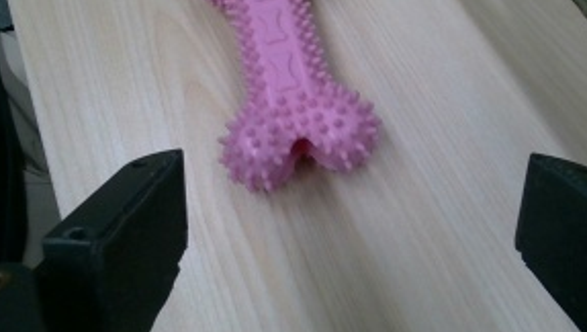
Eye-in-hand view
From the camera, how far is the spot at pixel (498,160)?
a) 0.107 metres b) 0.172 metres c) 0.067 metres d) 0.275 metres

b)

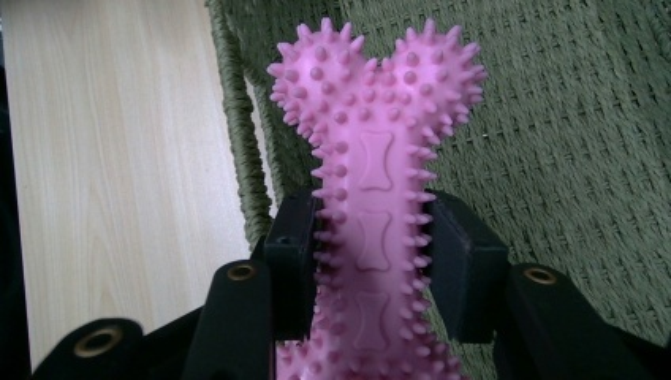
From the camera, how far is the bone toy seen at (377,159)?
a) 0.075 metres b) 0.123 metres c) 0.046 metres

a)

